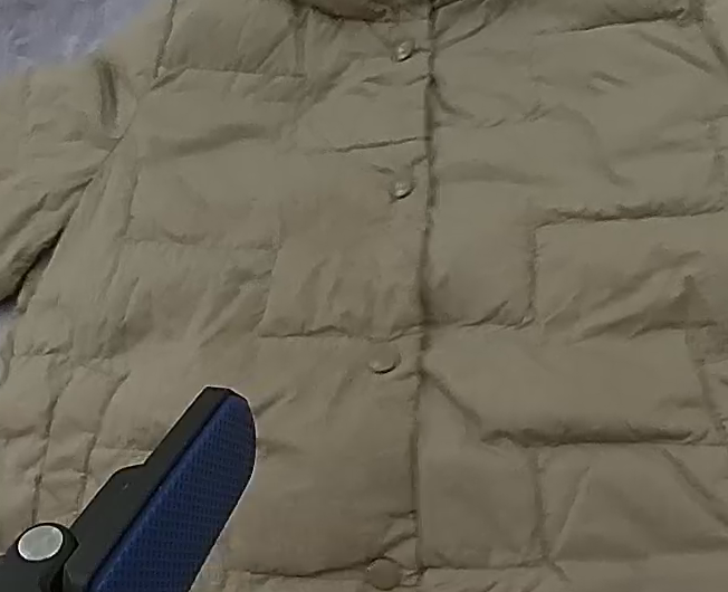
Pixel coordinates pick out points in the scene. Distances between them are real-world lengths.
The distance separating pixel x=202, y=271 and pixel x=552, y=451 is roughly 8.2 in.
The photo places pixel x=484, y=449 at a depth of 11.9 in.
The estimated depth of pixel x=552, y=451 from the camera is 11.6 in.
